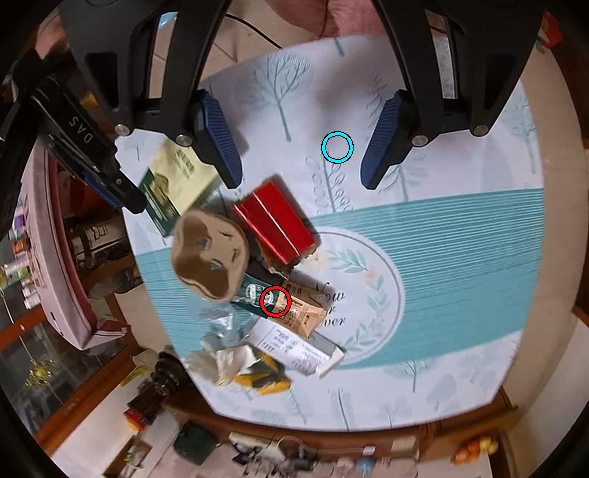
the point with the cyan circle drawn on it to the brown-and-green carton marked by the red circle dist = 0.185m
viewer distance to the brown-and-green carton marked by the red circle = 0.253m
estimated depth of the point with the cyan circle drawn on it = 0.227m
